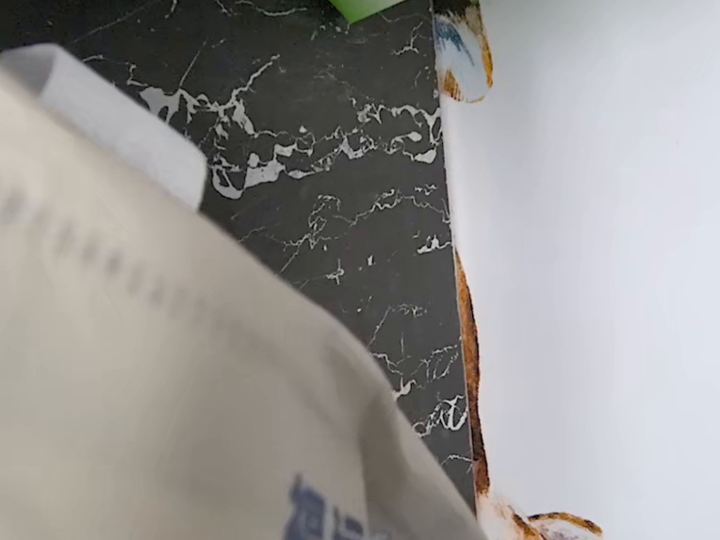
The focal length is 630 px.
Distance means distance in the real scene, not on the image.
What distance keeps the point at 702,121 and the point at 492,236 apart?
0.562 ft

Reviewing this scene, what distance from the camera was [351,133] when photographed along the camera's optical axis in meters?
0.423

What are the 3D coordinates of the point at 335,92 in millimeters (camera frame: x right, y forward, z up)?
(-15, 412, 106)

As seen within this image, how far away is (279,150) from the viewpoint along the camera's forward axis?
0.382m

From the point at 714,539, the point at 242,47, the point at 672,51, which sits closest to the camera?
the point at 242,47

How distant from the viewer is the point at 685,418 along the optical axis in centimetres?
42.9

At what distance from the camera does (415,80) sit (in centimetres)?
46.4

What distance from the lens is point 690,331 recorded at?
1.366 ft

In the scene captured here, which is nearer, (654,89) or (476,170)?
(654,89)

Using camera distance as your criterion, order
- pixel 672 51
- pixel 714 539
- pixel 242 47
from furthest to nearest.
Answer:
1. pixel 714 539
2. pixel 672 51
3. pixel 242 47

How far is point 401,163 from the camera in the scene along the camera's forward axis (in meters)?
0.458

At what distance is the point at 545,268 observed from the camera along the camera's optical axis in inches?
18.96

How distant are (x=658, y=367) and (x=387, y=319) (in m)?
0.193

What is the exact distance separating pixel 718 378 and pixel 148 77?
38.7cm

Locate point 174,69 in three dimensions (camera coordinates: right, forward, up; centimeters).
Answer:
(-9.6, 33.4, 9.7)

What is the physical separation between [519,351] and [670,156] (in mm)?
182

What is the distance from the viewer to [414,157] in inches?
18.35

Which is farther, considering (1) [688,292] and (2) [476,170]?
(2) [476,170]

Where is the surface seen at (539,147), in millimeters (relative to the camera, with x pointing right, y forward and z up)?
(134, 468, 84)

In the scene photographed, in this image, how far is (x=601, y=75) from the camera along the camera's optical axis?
429 millimetres

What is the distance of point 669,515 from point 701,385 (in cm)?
9.9

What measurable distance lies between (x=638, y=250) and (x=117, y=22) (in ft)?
1.134

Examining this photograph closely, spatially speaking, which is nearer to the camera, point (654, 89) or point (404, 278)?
point (654, 89)
